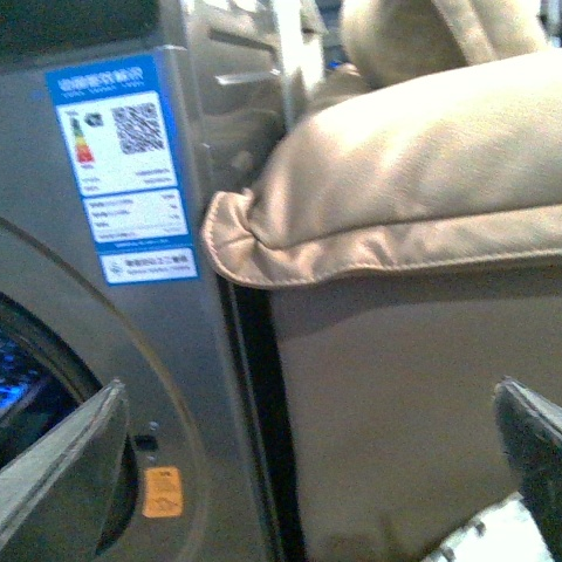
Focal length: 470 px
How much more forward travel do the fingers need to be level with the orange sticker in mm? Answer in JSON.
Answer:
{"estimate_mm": 183}
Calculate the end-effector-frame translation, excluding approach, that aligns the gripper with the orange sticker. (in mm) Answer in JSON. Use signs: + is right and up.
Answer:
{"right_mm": -96, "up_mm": -288}
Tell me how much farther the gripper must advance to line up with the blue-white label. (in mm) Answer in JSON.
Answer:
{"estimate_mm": 192}
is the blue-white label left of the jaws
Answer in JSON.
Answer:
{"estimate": true}
